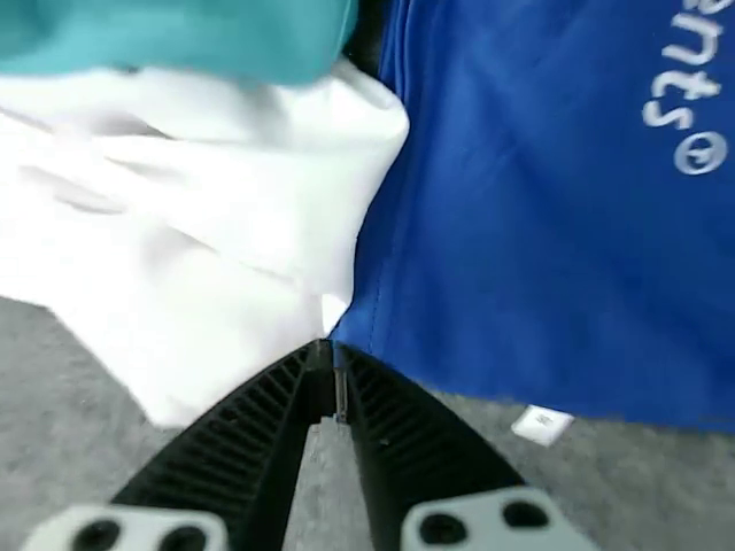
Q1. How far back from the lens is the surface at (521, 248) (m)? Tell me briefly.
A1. The surface at (521, 248) appears at a camera distance of 0.148m.

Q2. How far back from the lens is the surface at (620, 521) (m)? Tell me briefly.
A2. The surface at (620, 521) appears at a camera distance of 0.178m.

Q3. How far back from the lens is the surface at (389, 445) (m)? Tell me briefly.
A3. The surface at (389, 445) appears at a camera distance of 0.092m.

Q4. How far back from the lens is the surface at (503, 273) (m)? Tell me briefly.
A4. The surface at (503, 273) appears at a camera distance of 0.150m.

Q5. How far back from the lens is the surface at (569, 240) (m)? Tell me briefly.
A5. The surface at (569, 240) appears at a camera distance of 0.147m.

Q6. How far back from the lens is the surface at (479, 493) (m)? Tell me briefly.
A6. The surface at (479, 493) appears at a camera distance of 0.079m.

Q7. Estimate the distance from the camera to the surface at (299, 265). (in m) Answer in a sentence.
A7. In camera coordinates, the surface at (299, 265) has a depth of 0.134m.

